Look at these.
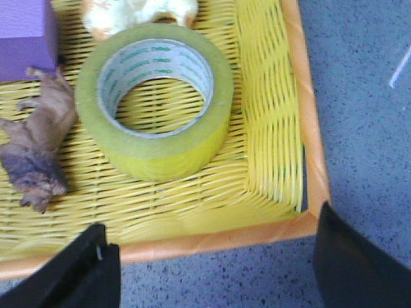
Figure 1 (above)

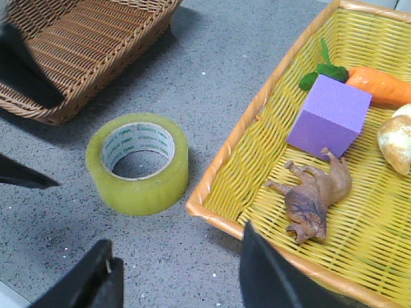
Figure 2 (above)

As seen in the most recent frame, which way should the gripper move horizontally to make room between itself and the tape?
Right.
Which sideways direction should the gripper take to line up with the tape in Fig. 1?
Left.
